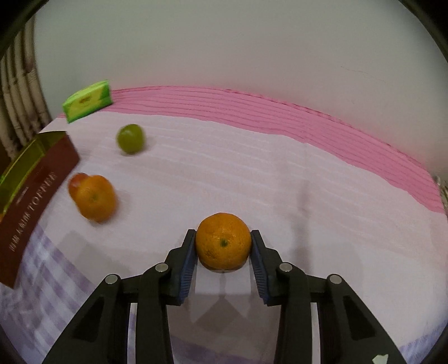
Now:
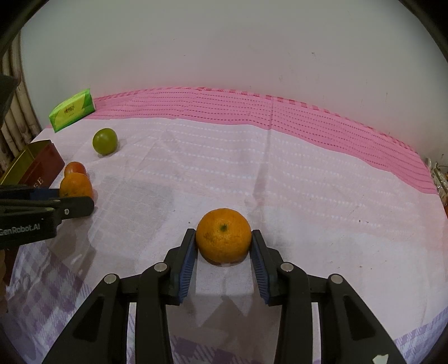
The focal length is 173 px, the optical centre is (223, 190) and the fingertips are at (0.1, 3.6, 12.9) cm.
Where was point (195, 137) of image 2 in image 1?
[230, 143]
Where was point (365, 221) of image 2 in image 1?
[379, 235]
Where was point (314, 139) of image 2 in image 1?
[340, 154]
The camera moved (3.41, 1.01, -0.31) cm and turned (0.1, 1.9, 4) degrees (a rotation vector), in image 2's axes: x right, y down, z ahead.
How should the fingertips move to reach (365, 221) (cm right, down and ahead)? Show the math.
In image 1: (379, 235)
Lens distortion: too large to triangulate
Depth by eye ≈ 13.1 cm
Right of the camera ≈ 14.8 cm
Down from the camera ≈ 3.2 cm
Offset = (right, down, depth) - fingertips = (14.8, 3.2, 13.1) - (0.1, 3.6, 12.9) = (14.7, -0.4, 0.2) cm
If I closed now, would that point be between the fingertips? no
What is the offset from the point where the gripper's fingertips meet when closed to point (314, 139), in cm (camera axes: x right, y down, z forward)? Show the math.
In image 1: (340, 154)
Lens distortion: too large to triangulate
Depth by eye ≈ 21.6 cm
Right of the camera ≈ 13.2 cm
Down from the camera ≈ -7.3 cm
Offset = (right, down, depth) - fingertips = (13.2, -7.3, 21.6) - (0.1, 3.6, 12.9) = (13.1, -10.9, 8.7) cm
If I closed now, would that point be between the fingertips? no
